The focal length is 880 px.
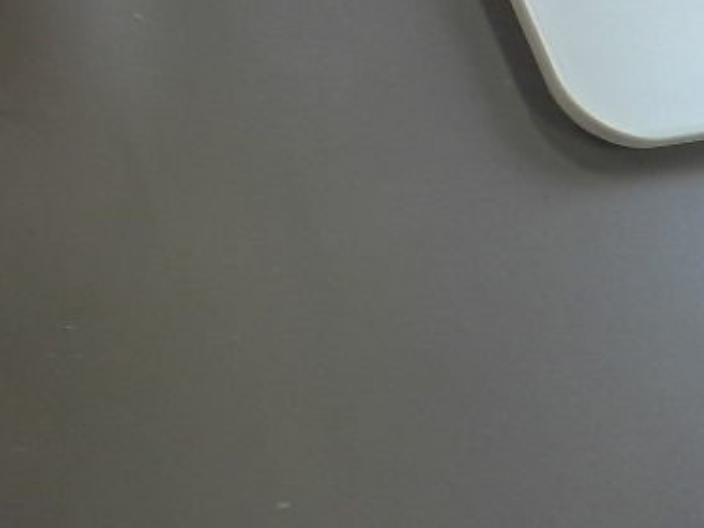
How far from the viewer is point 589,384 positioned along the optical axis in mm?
326

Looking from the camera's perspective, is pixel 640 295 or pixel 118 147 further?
pixel 640 295

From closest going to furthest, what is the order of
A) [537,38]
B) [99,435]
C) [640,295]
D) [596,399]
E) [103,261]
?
1. [99,435]
2. [103,261]
3. [596,399]
4. [640,295]
5. [537,38]

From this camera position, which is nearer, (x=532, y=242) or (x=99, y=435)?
(x=99, y=435)

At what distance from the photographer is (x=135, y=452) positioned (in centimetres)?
27.2

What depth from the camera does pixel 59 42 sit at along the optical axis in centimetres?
32.4

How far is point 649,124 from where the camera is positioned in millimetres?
377

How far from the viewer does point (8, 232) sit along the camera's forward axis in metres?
0.289

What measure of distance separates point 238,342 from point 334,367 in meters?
0.034

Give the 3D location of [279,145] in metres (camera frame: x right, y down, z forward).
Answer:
(-0.027, -0.045, 0.332)

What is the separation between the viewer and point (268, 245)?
314 millimetres

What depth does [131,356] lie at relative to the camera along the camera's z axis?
0.284 metres

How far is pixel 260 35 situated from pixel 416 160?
0.079 meters

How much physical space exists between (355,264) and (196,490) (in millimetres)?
99

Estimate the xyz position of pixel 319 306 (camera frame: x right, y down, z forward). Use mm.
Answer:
(-11, 15, 310)

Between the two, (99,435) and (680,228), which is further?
(680,228)

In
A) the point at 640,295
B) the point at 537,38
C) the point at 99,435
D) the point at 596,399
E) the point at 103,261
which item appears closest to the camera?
the point at 99,435

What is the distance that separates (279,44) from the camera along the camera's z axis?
1.152 feet

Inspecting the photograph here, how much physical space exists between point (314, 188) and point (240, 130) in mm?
36

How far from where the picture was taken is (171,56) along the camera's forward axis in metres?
0.335

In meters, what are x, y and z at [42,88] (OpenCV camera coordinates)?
(-0.112, -0.064, 0.315)

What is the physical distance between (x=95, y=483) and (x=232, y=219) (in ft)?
0.340

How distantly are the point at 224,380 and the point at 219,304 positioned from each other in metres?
0.027
